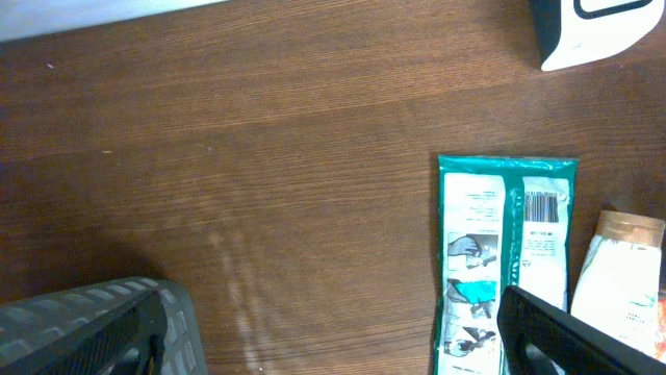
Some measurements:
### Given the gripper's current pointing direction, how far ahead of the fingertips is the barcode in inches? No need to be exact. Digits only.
9

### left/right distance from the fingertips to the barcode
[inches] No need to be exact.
right: 8

